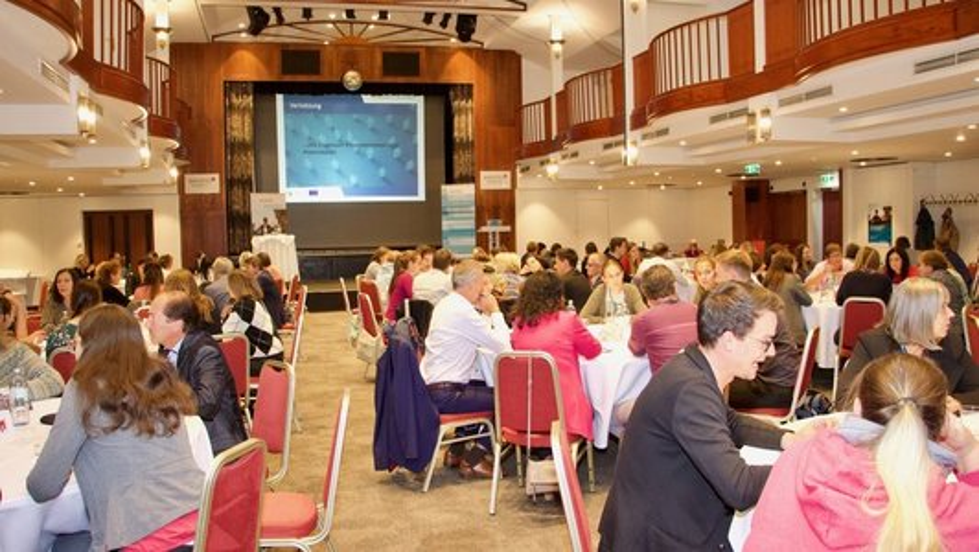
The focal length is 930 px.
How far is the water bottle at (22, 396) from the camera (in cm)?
386.5
